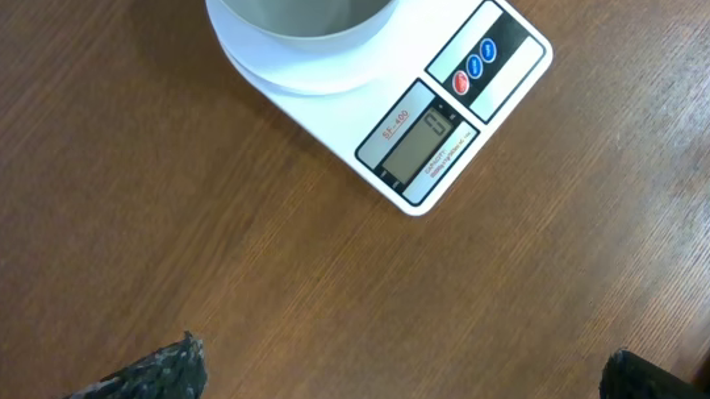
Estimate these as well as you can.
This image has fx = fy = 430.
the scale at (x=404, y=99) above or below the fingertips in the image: Above.
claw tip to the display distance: 21.2 cm.
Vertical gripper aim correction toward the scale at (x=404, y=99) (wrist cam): Up.
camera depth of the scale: 28.2 cm.
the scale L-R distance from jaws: Left by 0.3 cm.
